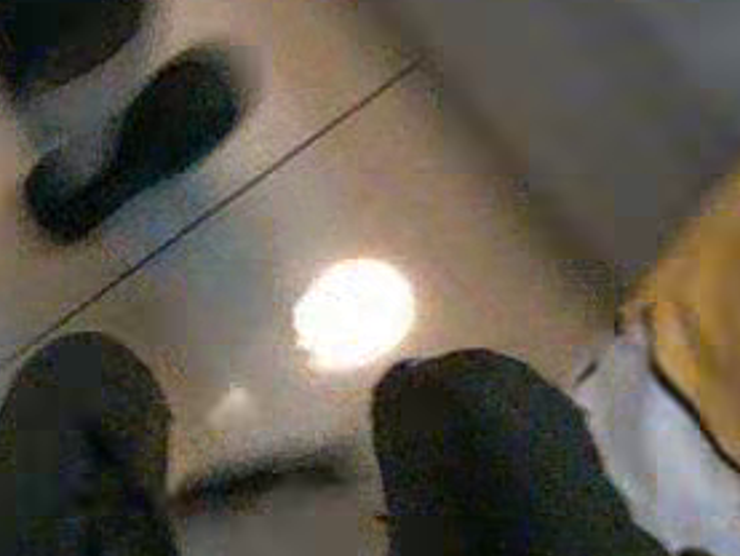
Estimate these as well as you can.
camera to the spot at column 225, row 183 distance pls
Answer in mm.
734 mm
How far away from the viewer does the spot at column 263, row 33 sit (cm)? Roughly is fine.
75 cm
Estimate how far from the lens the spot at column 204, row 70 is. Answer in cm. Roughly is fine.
63 cm
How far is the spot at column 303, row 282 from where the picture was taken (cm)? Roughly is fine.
72 cm
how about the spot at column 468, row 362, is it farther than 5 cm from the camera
yep
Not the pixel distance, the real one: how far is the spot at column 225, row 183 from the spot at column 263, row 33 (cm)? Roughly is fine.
11 cm
